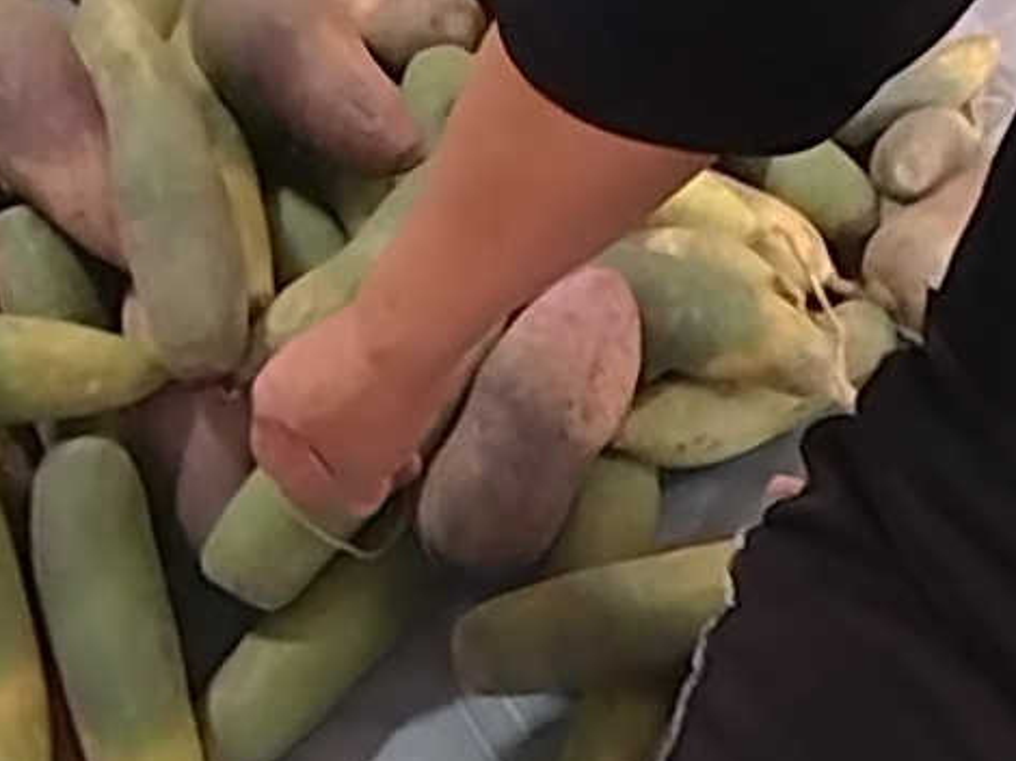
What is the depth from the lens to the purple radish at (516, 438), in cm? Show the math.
Opposite edges: (618, 272), (449, 565)
Actual size across the view ≈ 16.2 cm
Size in pixels = √((618 − 449)² + (565 − 272)²) = 338 px
Focal length ≈ 1400 px
Distance from the camera = focal length × actual size / size in pixels = 1400 × 16.2 / 338 = 67.1 cm
